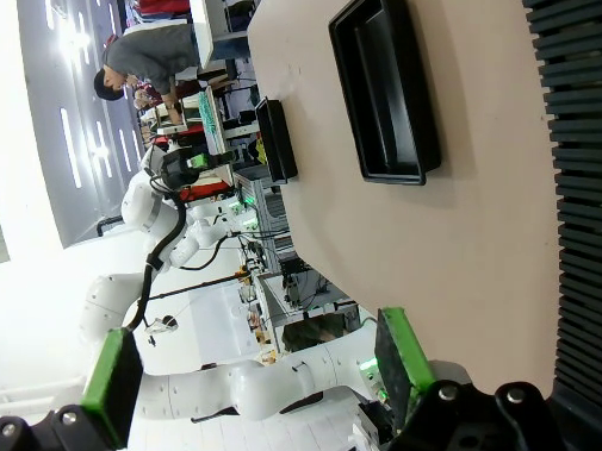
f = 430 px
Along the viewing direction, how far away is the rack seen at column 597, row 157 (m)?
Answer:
0.190 meters or so.
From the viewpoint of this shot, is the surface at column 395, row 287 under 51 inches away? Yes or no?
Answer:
yes
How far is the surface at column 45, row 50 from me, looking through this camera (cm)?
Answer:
Estimated at 419.2 centimeters.
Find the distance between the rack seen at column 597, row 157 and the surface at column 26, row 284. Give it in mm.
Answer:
Just about 4578 millimeters.
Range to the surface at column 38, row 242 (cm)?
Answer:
The camera is 376.2 centimeters from the surface at column 38, row 242.
